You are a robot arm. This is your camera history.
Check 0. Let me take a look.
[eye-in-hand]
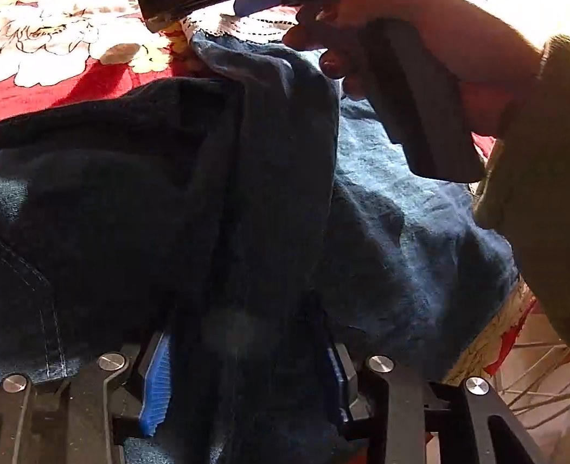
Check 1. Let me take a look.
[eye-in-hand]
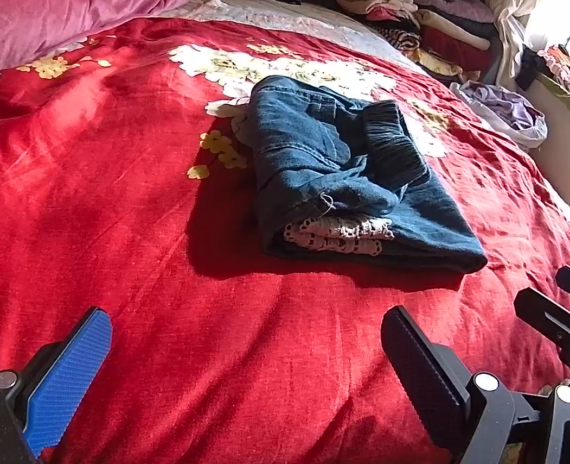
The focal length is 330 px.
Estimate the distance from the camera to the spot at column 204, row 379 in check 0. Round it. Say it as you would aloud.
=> Four inches
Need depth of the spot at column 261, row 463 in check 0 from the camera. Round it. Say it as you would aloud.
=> Four inches
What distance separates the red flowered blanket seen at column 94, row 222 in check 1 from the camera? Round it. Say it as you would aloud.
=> Seven inches
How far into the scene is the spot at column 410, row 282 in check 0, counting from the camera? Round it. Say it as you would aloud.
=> Six inches
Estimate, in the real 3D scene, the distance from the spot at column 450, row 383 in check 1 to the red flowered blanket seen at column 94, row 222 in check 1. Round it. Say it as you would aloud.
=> Eight inches
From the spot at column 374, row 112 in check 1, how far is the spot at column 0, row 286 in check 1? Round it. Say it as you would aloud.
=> Twelve inches
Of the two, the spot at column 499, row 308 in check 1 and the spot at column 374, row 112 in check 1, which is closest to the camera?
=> The spot at column 499, row 308 in check 1
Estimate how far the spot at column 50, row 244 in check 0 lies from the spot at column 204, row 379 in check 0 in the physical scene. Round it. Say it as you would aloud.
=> Three inches
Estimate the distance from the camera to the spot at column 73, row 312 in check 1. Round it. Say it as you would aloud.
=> Six inches
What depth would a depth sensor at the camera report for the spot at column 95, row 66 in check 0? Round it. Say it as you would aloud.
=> Seven inches
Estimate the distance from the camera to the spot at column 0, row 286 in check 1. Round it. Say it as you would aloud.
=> Five inches
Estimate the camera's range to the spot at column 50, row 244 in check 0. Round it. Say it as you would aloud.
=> Four inches
